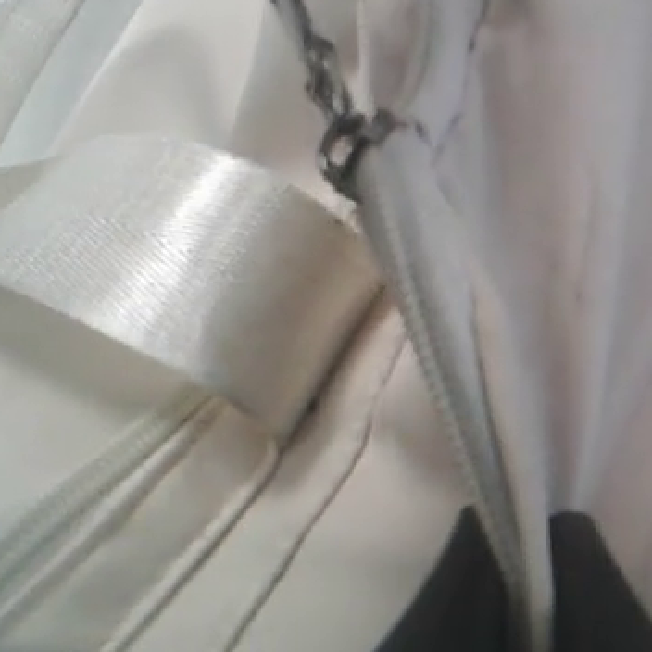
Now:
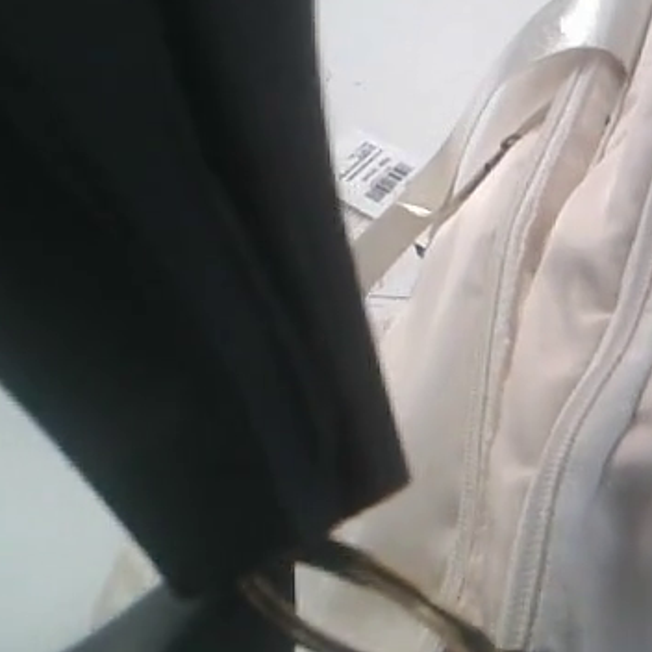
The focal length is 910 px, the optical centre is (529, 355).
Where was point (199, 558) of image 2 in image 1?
on the gripper
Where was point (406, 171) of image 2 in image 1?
out of view
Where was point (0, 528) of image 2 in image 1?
out of view
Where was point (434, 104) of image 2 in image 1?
out of view
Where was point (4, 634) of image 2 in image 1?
out of view
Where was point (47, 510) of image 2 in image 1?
out of view
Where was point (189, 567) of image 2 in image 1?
on the gripper
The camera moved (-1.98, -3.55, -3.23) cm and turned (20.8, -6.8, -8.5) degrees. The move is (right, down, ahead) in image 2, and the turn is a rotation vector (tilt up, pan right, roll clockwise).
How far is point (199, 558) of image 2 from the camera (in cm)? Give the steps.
Same point in image 1: it moves with the camera, so can't triangulate
Estimated depth ≈ 8.6 cm
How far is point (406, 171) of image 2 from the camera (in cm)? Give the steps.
Same point in image 1: out of view, so can't triangulate
Estimated depth ≈ 47.2 cm
